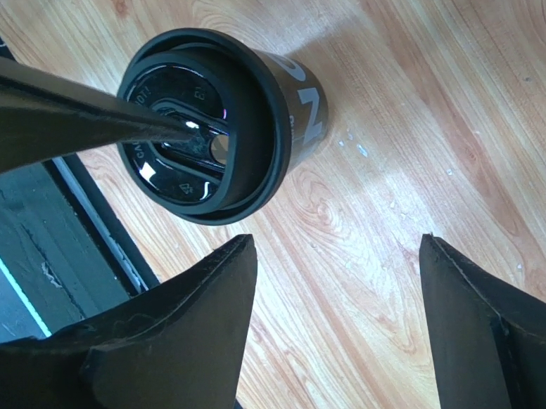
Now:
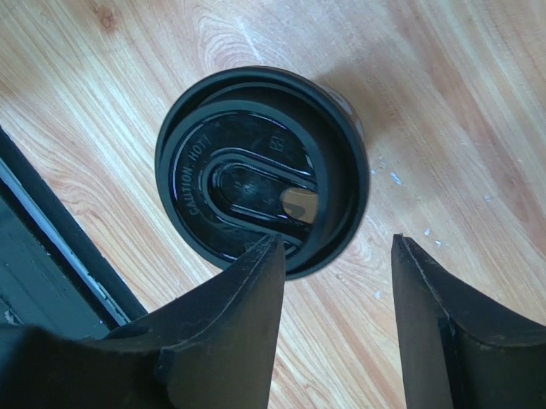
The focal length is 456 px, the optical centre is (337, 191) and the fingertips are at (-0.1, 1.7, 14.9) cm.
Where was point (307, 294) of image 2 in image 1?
[285, 261]
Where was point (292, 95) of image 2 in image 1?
[225, 55]
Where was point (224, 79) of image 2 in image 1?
[164, 38]
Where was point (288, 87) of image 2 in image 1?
[222, 47]
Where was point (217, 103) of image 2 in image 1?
[153, 57]
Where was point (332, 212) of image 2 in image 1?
[246, 158]
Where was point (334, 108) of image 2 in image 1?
[259, 67]
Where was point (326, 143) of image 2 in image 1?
[246, 97]
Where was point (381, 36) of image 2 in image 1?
[345, 13]
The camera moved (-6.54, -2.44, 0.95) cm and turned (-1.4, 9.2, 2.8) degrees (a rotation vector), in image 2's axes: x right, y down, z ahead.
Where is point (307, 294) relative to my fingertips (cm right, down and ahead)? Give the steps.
In image 1: (285, 261)
Lens distortion: small
Corrected for the turn = (285, 261) rotated by (1.4, -9.2, -2.8) degrees = (212, 256)
Parallax in x = 212 - 307 = -95 px
Pixels from centre = 212 - 337 = -125 px
Depth = (focal length * move right - pixels from centre * move ahead) / parallax = (456 * (-6.54) - (-125) * 0.95) / (-95) = (-2982.24 - (-118.75)) / (-95) = -2863.49 / (-95) = 30.1 cm
Right of the camera = (x - centre x) * depth / focal length = (307 - 337) * 30.1 / 456 = -2.0 cm
Down from the camera = (y - centre y) * depth / focal length = (294 - 191) * 30.1 / 456 = 6.8 cm
From the fingertips = (right, down, depth) - fingertips = (-2.0, 6.8, 30.1) - (-0.1, 1.7, 14.9) = (-1.9, 5.1, 15.2) cm
Between the fingers? no
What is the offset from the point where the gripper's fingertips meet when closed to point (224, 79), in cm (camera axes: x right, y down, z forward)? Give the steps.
In image 1: (164, 38)
Lens distortion: small
Corrected for the turn = (164, 38) rotated by (1.4, -9.2, -2.8) degrees = (63, 24)
Parallax in x = 63 - 224 = -161 px
Pixels from centre = 63 - 337 = -274 px
Depth = (focal length * move right - pixels from centre * move ahead) / parallax = (456 * (-6.54) - (-274) * 0.95) / (-161) = (-2982.24 - (-260.3)) / (-161) = -2721.94 / (-161) = 16.9 cm
Right of the camera = (x - centre x) * depth / focal length = (224 - 337) * 16.9 / 456 = -4.2 cm
Down from the camera = (y - centre y) * depth / focal length = (79 - 191) * 16.9 / 456 = -4.2 cm
From the fingertips = (right, down, depth) - fingertips = (-4.2, -4.2, 16.9) - (-0.1, 1.7, 14.9) = (-4.1, -5.9, 2.0) cm
Between the fingers? no
